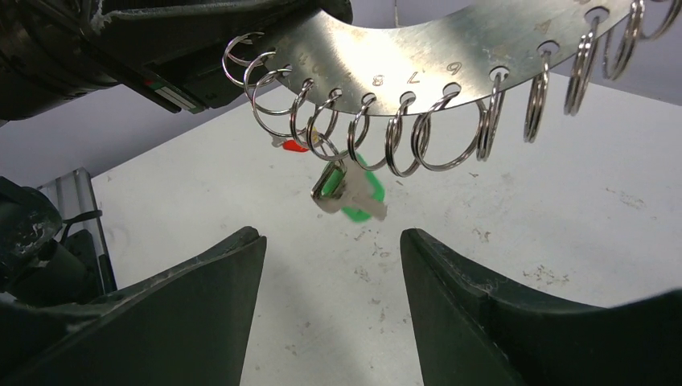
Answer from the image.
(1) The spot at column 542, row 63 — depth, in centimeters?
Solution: About 7.9 centimeters
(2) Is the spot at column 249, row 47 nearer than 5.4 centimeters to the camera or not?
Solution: No
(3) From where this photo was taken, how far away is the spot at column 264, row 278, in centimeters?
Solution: About 37.8 centimeters
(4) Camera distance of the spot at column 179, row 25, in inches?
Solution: About 4.7 inches
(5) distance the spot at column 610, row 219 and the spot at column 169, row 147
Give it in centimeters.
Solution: About 65.1 centimeters
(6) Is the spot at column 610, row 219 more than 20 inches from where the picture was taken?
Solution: No
